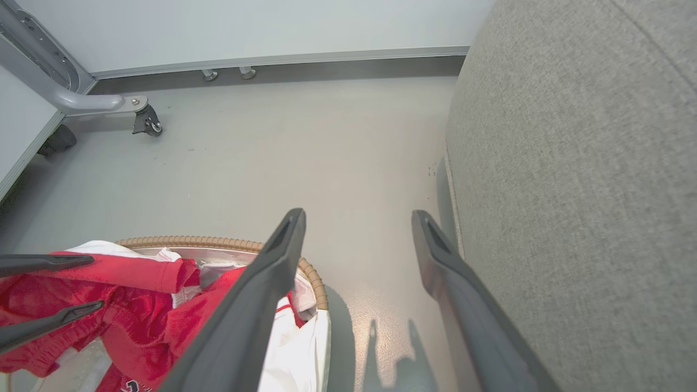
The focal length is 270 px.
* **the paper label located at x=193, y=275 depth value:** Not in frame
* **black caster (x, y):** x=146, y=121
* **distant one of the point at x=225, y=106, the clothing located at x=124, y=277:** The point at x=225, y=106
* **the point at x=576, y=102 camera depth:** 150mm
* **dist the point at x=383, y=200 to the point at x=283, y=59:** 476mm
